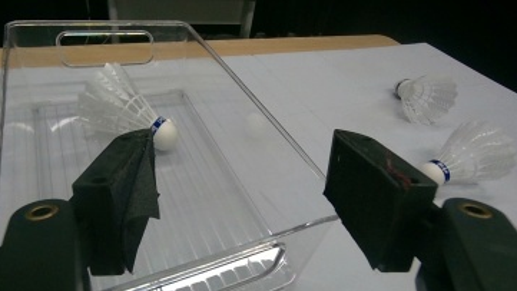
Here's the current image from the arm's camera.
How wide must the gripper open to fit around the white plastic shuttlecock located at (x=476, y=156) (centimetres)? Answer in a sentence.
Measured across, the white plastic shuttlecock located at (x=476, y=156) comes to 6.5 cm.
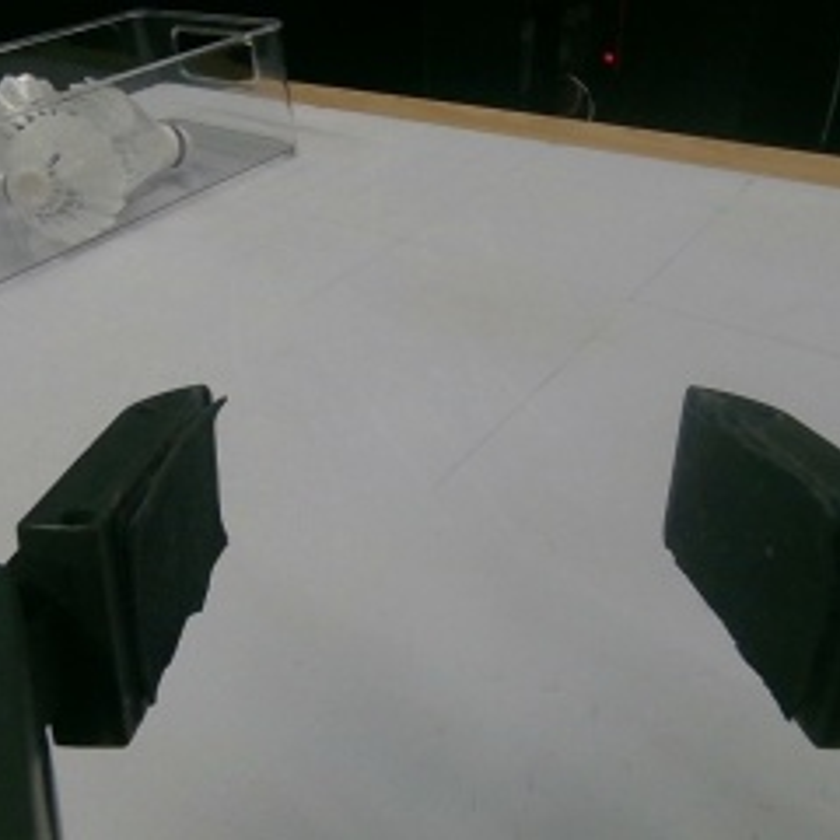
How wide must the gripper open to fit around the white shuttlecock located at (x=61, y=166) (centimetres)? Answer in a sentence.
Measured across, the white shuttlecock located at (x=61, y=166) comes to 5.9 cm.
